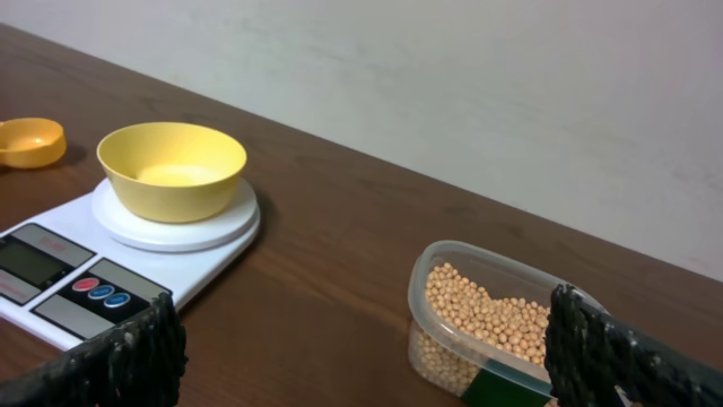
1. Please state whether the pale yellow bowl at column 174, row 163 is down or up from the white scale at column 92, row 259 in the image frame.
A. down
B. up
B. up
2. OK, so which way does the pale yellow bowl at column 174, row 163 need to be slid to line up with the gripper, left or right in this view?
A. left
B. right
B. right
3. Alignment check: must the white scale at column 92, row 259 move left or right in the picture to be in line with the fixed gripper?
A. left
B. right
B. right
